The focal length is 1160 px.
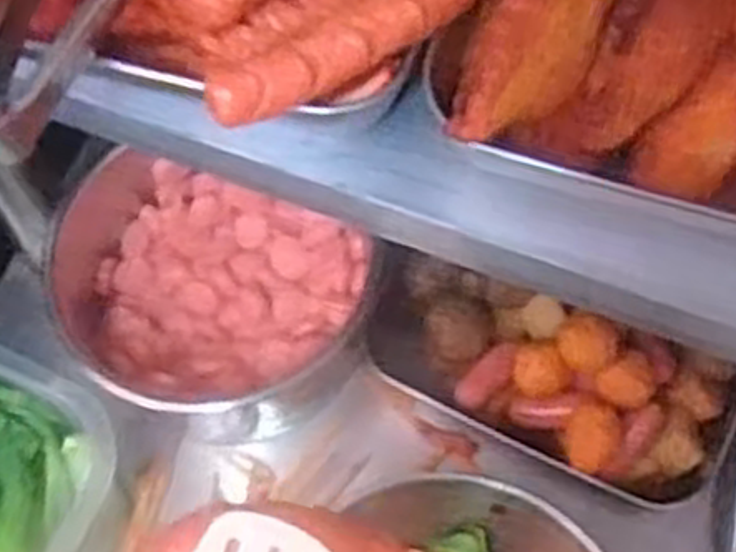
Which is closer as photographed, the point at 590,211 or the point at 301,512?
the point at 301,512

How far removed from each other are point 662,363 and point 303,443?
0.197 meters

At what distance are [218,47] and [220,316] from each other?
244mm

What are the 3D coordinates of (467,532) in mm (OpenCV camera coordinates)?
(51, 126, 593)

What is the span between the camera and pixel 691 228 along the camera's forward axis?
40.9 cm

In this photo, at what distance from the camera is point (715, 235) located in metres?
0.409

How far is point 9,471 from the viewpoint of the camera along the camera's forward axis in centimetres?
58.4

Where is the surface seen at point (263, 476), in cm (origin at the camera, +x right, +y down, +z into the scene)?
(-5.2, 10.1, 62.4)

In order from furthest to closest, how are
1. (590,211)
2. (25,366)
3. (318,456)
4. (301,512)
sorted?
(318,456) > (25,366) > (590,211) > (301,512)

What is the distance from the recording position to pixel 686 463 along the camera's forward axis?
595mm

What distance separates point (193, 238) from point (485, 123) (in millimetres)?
302

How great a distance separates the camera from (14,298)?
0.689 m

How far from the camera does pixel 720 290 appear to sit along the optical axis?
16.66 inches

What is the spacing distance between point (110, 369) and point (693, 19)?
33.6 cm

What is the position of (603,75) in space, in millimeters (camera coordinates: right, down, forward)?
(82, -69, 390)

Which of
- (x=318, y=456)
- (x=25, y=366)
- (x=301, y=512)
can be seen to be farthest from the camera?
(x=318, y=456)

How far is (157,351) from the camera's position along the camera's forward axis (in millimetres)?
600

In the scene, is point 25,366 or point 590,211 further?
point 25,366

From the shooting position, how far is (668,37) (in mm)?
391

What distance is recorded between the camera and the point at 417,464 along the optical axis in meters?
0.626

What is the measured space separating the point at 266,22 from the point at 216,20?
0.75 inches

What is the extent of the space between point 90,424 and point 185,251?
0.118m
